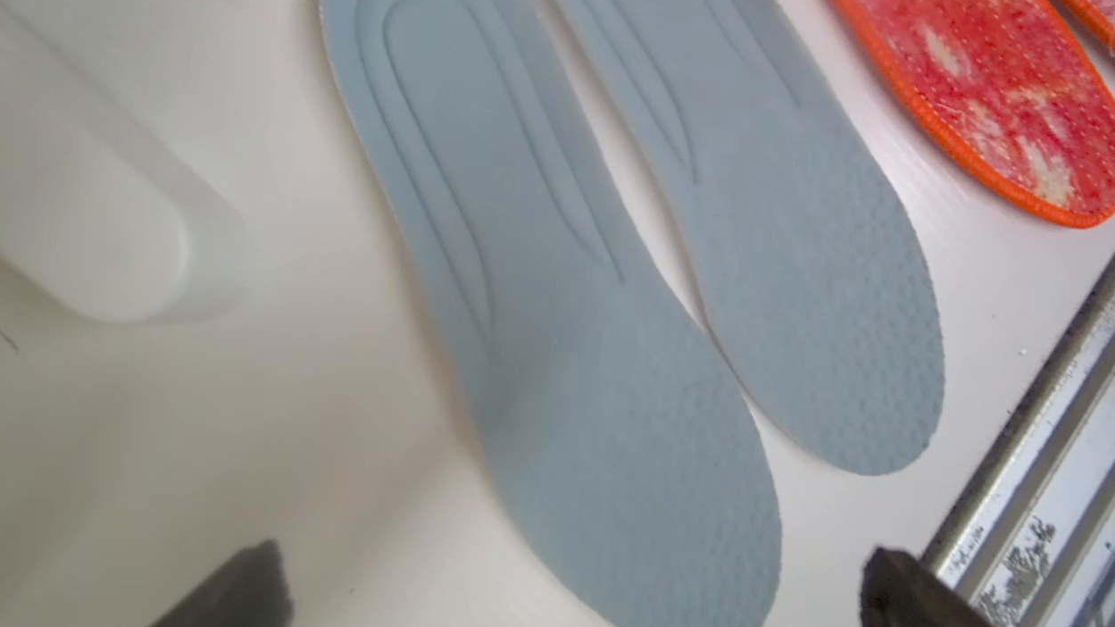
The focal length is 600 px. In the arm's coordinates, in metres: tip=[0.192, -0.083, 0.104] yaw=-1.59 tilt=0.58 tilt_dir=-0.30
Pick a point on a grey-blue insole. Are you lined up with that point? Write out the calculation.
Grey-blue insole: pixel (555, 283)
Spot straight below the gripper: (521, 438)
Gap right in the image ≈ 0.011 m
Gap up in the image ≈ 0.046 m
Image right, in the arm's axes = (cos(yaw), sin(yaw)) = (cos(-1.59), sin(-1.59)) = (-0.019, -1.000)
Image up, in the arm's axes = (-sin(yaw), cos(yaw)) = (1.000, -0.019)
Move = gap right × image right + gap up × image up = 0.011 × (-0.019, -1.000) + 0.046 × (1.000, -0.019) = (0.046, -0.012) m
New position = tip + move = (0.192, -0.083) + (0.046, -0.012) = (0.238, -0.095) m
Distance to move = √(0.046² + (-0.012)²) = 0.048 m
Lined up (within 0.02 m)? 0.048 ≥ 0.02, so no
